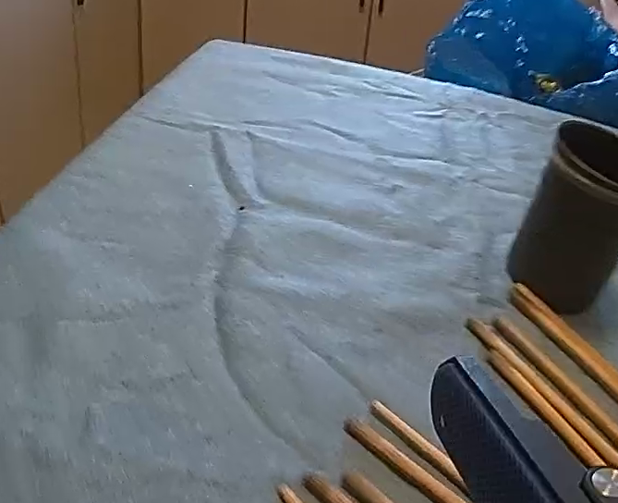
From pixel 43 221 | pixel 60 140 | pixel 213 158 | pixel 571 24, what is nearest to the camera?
pixel 43 221

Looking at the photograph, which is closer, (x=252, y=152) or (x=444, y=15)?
(x=252, y=152)

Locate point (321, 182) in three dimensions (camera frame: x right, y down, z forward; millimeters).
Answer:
(9, -52, 429)

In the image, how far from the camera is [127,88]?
167.9 centimetres

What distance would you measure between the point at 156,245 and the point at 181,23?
1.457 meters

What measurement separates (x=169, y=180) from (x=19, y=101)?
0.985 metres

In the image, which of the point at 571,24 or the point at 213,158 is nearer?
the point at 213,158

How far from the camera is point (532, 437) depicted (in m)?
0.091

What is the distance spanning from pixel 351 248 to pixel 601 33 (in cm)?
72.4

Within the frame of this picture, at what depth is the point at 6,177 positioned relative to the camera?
3.892ft

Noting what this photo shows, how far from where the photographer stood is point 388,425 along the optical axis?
0.885 ft

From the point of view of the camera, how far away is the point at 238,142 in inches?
18.17

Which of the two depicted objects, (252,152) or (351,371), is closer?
(351,371)

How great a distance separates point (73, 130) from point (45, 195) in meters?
1.197

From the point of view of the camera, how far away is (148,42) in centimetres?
165.7

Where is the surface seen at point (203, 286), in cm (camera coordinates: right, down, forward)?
(-6.0, 2.0, 32.5)

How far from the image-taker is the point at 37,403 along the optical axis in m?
0.240

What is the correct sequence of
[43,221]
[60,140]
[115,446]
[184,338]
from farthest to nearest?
[60,140], [43,221], [184,338], [115,446]

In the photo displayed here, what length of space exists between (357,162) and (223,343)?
224mm

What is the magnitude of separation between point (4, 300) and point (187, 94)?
0.302 m

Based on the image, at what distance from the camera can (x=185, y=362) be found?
280mm

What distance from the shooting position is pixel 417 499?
0.788 feet

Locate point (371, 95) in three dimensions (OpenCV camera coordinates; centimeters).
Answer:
(6.9, -15.9, 57.6)
